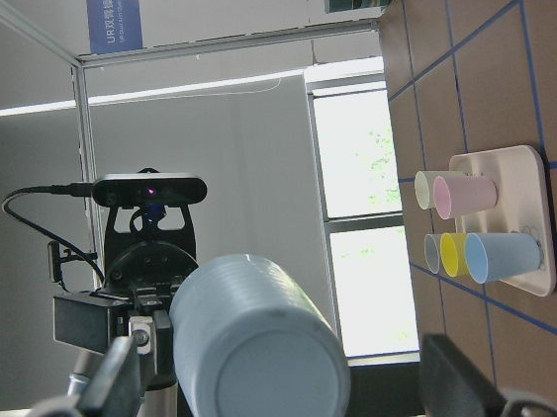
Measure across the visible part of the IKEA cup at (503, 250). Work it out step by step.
True size ≈ 6.9 cm
Endpoints: (503, 233), (504, 278)
Apparent size = √((504 − 503)² + (278 − 233)²) = 45 px
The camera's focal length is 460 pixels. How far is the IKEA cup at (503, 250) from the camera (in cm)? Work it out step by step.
Distance = focal length × true size / apparent size = 460 × 6.9 / 45 = 70.5 cm
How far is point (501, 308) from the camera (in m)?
0.810
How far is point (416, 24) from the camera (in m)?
1.038
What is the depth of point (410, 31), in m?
1.080
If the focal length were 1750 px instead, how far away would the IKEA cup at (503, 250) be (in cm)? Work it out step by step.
Distance = focal length × true size / apparent size = 1750 × 6.9 / 45 = 268.3 cm
